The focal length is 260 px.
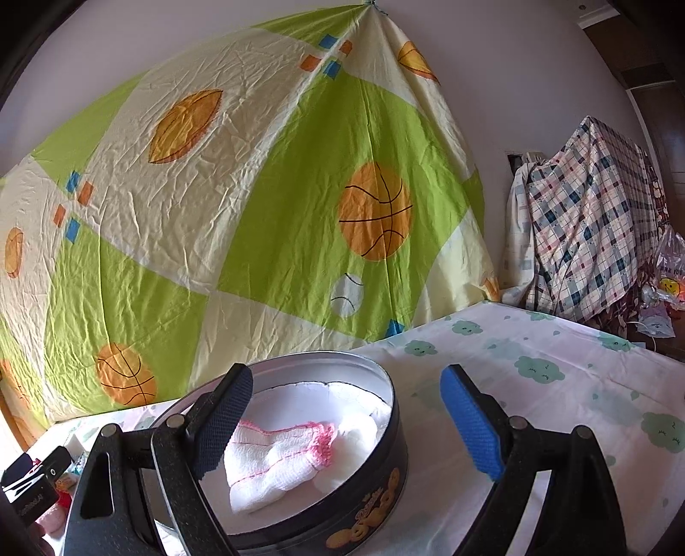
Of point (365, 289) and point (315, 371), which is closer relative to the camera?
point (315, 371)

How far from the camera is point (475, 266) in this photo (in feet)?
1.410

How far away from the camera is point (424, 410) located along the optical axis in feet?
0.823

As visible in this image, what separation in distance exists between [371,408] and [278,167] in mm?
361

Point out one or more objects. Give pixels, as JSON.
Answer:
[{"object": "plaid checked cloth", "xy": [587, 223]}]

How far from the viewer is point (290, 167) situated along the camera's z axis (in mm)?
374

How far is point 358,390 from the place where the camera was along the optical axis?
0.976ft

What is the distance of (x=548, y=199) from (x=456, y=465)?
0.544 meters

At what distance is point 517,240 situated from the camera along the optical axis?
0.451 meters

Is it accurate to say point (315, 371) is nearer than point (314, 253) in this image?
Yes

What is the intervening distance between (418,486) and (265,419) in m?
0.206

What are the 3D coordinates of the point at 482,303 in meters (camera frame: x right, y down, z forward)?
(0.273, 0.017, 0.476)

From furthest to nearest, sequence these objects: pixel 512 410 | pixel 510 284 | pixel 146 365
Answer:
pixel 510 284, pixel 146 365, pixel 512 410

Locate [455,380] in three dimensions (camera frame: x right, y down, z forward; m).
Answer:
(0.045, 0.035, 0.097)

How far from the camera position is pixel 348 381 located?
1.017 feet

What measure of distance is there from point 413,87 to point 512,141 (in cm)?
30.6

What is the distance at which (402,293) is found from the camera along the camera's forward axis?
0.456 m

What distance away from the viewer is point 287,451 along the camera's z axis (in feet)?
0.584
